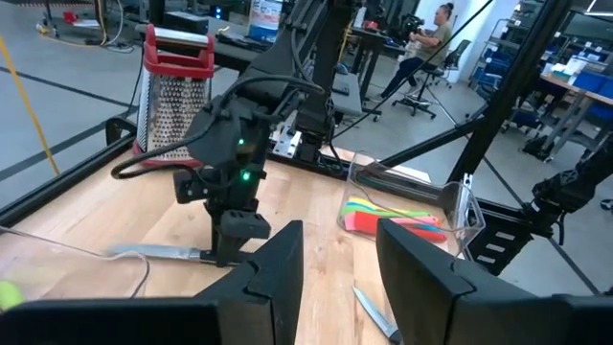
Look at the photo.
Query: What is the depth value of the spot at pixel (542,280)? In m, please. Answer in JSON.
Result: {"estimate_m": 1.99}
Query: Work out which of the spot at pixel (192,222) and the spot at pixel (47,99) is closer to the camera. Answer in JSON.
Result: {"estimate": "spot at pixel (192,222)"}
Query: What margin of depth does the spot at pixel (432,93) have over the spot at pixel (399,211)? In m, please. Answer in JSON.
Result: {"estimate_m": 4.45}
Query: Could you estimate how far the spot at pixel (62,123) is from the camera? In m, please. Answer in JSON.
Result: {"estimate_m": 2.27}
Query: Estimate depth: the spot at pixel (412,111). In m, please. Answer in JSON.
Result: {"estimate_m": 4.68}
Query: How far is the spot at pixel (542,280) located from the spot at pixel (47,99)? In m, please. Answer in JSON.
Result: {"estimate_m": 3.91}
